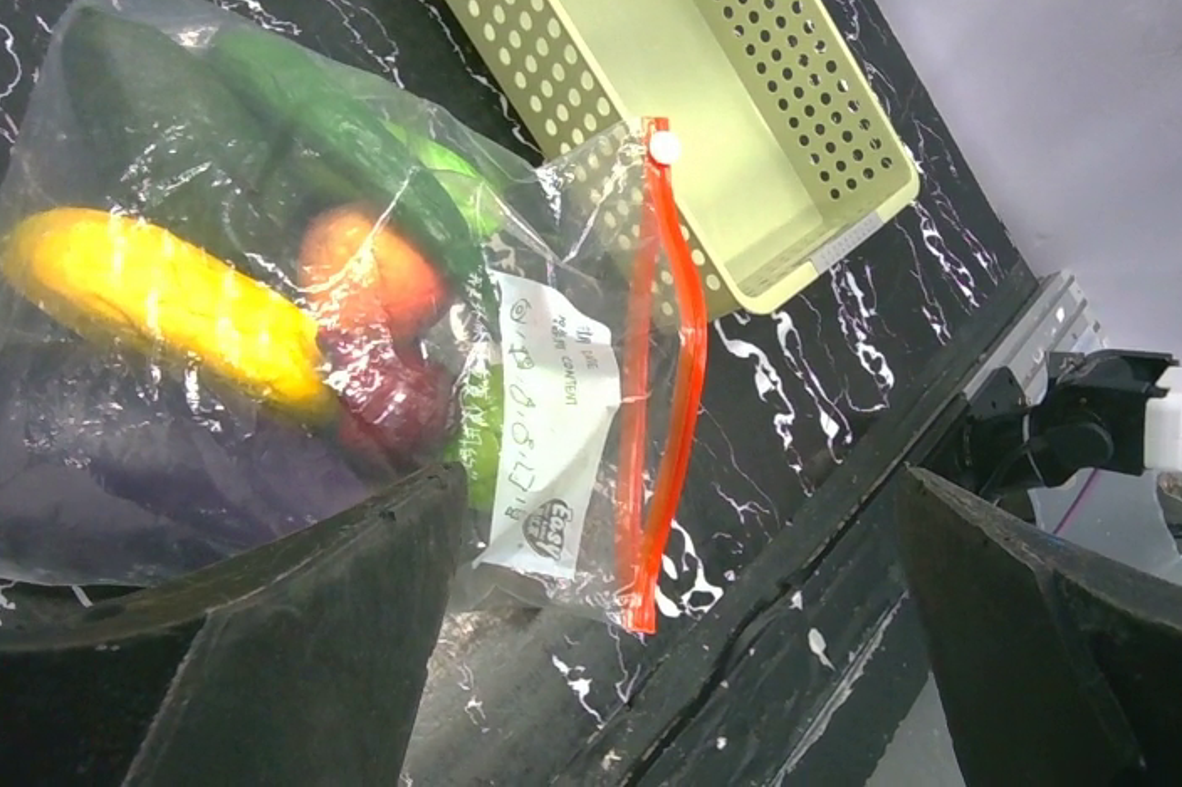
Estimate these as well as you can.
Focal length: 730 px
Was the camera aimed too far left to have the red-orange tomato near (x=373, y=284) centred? No
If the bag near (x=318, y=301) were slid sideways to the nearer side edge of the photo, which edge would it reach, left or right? Left
